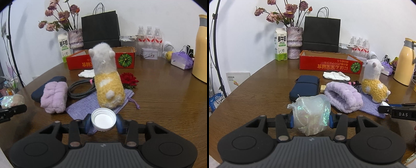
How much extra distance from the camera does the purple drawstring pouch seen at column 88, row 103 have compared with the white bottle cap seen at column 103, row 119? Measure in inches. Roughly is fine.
3 inches
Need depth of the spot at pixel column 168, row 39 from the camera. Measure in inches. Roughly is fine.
20 inches
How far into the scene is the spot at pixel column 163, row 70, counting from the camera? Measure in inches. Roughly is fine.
14 inches
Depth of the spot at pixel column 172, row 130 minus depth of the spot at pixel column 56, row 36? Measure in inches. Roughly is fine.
-23 inches
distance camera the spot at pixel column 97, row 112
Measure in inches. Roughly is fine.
6 inches
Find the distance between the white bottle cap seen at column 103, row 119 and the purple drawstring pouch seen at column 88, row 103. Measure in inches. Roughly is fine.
3 inches
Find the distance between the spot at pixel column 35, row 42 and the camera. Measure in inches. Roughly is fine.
31 inches
